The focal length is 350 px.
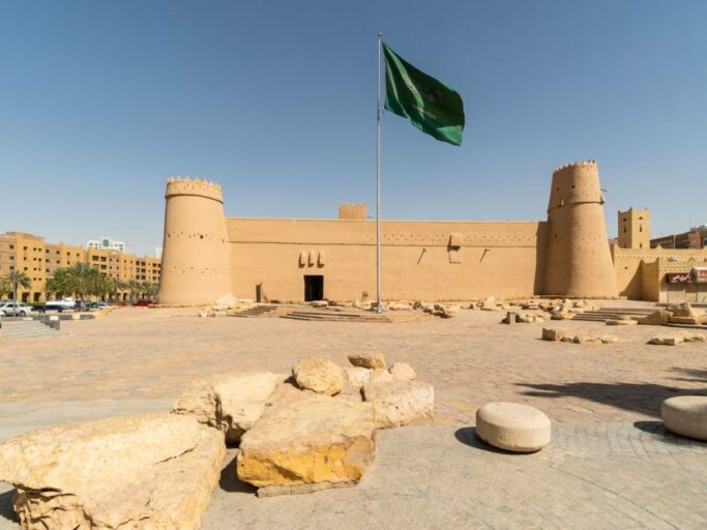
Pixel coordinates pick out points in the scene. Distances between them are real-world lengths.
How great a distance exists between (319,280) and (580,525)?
103 ft

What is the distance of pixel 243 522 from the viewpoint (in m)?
2.40

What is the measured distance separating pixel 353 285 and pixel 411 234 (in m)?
6.97

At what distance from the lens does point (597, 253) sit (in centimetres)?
2834

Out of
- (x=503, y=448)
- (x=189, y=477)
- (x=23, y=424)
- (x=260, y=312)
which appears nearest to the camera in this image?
(x=189, y=477)

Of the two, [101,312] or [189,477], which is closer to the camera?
[189,477]

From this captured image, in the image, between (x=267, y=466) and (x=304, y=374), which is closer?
(x=267, y=466)

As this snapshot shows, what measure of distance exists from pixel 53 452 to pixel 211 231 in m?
28.1

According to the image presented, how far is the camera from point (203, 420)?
357 centimetres

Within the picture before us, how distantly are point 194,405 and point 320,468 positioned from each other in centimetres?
162

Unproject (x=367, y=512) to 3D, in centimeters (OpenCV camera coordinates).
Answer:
(11, 173, 243)

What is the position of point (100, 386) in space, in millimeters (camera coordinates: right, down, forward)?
(-4214, 2038, 6020)

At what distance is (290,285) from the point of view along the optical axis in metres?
30.8

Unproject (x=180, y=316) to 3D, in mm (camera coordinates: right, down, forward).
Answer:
(-10761, 3209, 22294)

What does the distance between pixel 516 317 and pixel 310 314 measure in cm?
1104

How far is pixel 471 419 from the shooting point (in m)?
4.24

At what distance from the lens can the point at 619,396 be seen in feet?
16.7

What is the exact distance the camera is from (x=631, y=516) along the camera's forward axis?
2.31 meters

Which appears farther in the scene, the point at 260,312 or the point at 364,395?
the point at 260,312

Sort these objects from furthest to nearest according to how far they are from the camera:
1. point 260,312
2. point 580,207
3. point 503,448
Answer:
point 580,207
point 260,312
point 503,448

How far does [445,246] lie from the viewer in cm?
3159

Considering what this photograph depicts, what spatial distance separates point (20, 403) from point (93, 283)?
62099mm

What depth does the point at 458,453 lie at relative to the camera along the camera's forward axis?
3.33 meters
